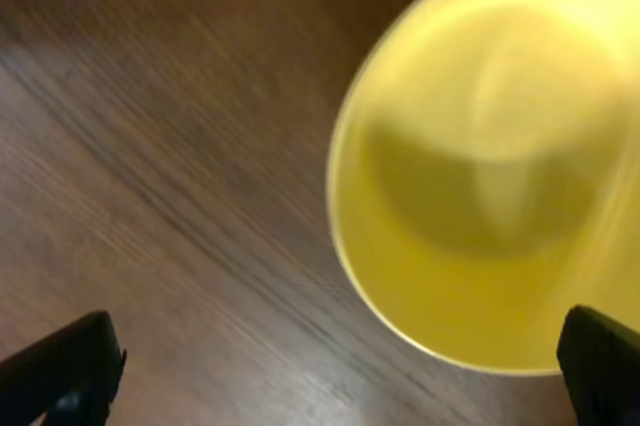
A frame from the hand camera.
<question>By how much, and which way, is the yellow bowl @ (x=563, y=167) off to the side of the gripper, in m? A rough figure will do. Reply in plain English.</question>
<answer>Just about 0.08m right.</answer>
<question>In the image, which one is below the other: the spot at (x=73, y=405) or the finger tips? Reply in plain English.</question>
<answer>In the image, the spot at (x=73, y=405) is below the finger tips.</answer>
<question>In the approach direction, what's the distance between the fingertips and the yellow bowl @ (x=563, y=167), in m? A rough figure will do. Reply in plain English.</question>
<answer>I'd say 0.08m.</answer>
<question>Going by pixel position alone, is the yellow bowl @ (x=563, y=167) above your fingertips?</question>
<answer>Yes.</answer>
